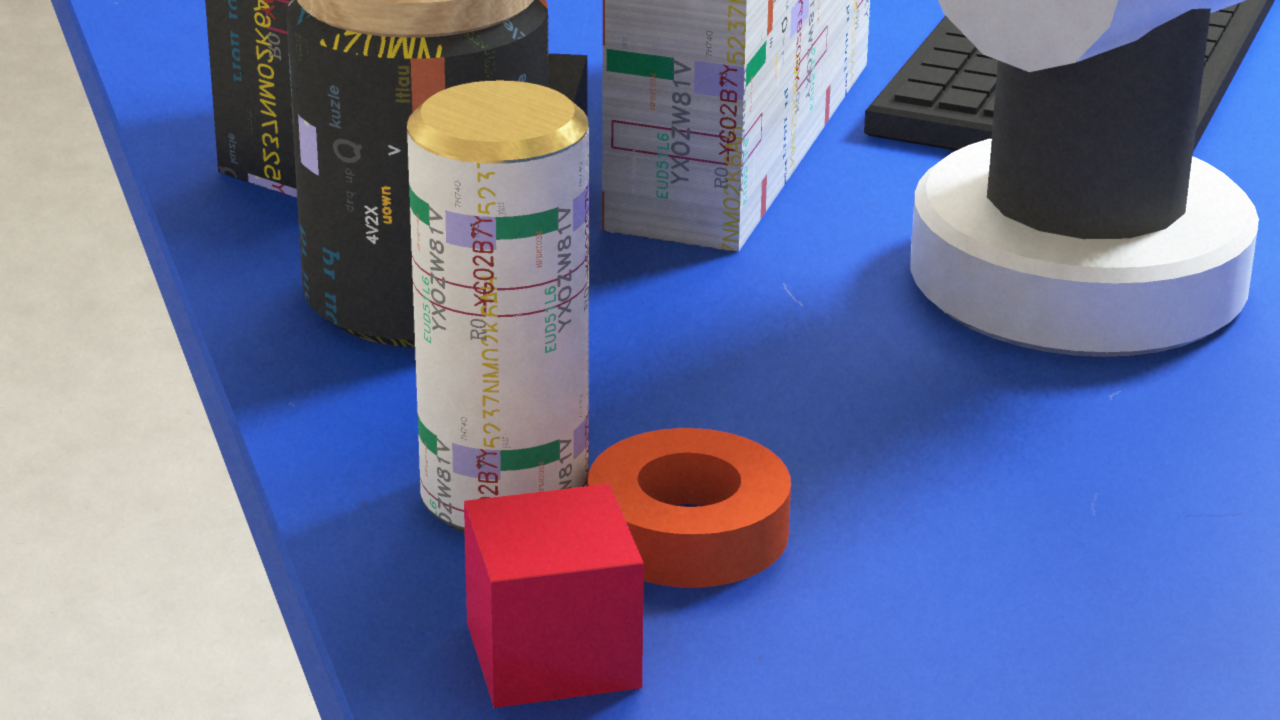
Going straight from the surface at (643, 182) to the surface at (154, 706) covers 131.7 centimeters.
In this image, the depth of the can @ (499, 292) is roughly 75.1 centimeters.
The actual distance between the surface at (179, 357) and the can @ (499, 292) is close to 200.2 centimeters.
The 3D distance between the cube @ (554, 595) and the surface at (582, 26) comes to 51.5 centimeters.
